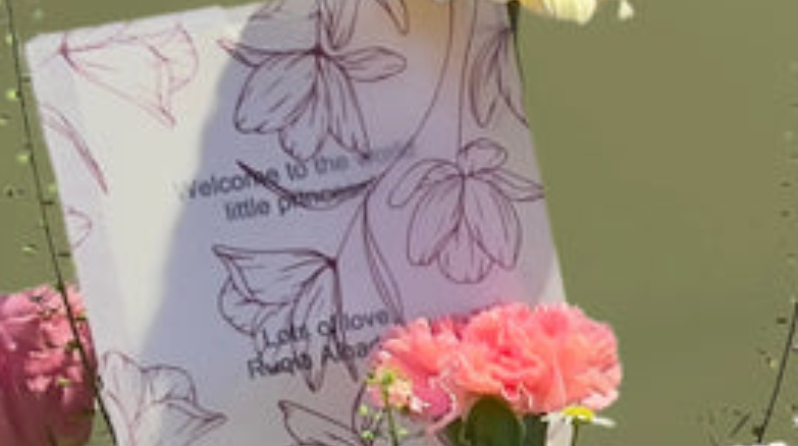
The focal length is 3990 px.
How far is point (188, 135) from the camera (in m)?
0.99
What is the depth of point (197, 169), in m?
0.99
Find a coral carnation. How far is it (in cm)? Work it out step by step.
Location: (506, 361)
Endpoints: (371, 361), (619, 361)
Span in the image = 619 − 371 = 248 px
Physical span ≈ 6.0 cm
Depth = focal length × physical span / span in the image = 3990 × 6.0 / 248 = 96.5 cm
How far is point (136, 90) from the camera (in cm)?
98.7
